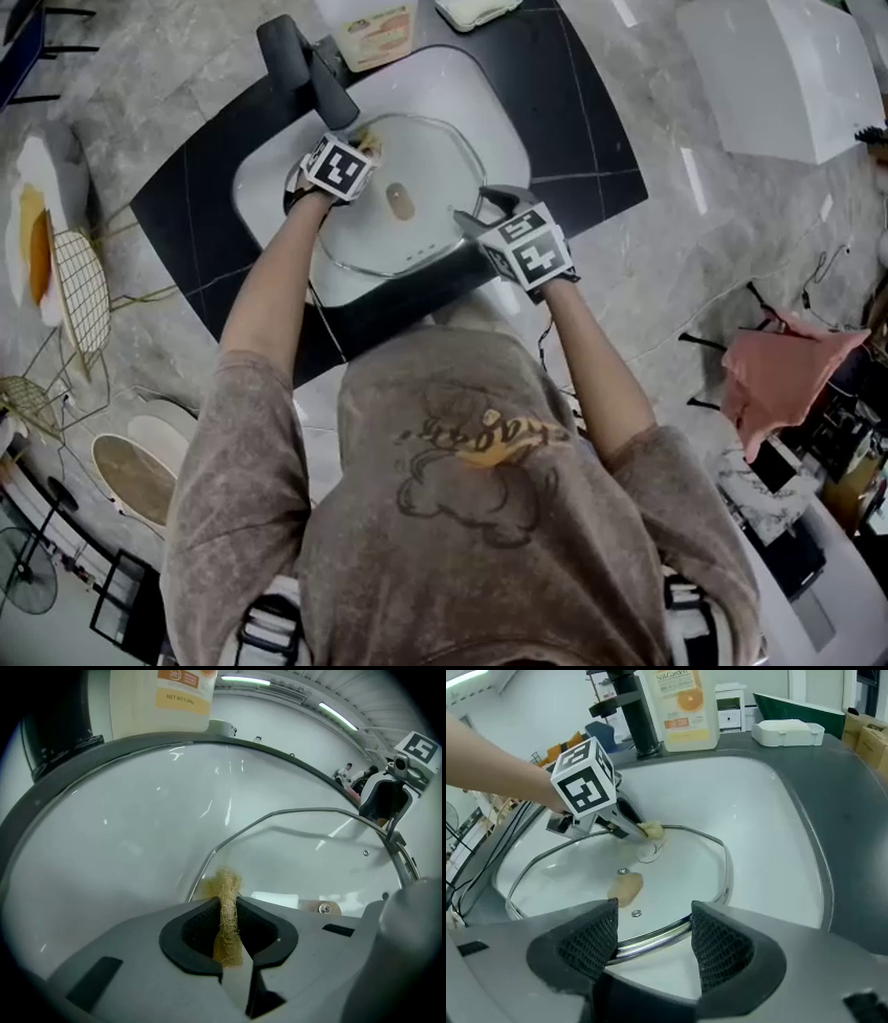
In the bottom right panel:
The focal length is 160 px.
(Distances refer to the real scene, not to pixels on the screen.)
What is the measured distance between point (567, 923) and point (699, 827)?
28.7 cm

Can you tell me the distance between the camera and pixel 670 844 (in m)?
0.32

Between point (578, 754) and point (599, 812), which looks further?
point (599, 812)

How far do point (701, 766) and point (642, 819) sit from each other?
159 mm

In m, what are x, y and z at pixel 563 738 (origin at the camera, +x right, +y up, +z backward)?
(-2.216, 2.276, -2.511)

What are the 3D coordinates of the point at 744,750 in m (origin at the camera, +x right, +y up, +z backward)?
(0.127, 0.151, -0.214)

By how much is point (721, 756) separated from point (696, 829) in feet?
0.48

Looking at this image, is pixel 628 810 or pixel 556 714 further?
pixel 556 714

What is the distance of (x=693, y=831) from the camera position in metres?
0.32

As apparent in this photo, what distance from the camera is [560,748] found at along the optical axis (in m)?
2.58

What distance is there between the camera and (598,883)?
303 millimetres

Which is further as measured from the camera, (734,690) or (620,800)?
(734,690)

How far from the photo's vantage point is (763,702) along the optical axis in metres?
1.30

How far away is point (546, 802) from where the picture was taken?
0.20 metres

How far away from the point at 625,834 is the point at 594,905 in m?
0.20

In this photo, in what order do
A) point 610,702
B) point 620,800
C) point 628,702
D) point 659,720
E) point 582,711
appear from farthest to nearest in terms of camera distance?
point 582,711 > point 620,800 > point 659,720 > point 628,702 > point 610,702

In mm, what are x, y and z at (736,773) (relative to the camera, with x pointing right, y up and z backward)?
(119, 120, -238)

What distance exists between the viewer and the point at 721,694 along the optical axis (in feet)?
4.48

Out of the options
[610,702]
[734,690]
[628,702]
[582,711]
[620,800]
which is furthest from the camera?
[582,711]

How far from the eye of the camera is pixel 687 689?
0.16 meters

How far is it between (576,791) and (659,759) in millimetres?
166

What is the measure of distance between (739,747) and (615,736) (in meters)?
2.72

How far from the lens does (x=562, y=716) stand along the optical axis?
2126 millimetres
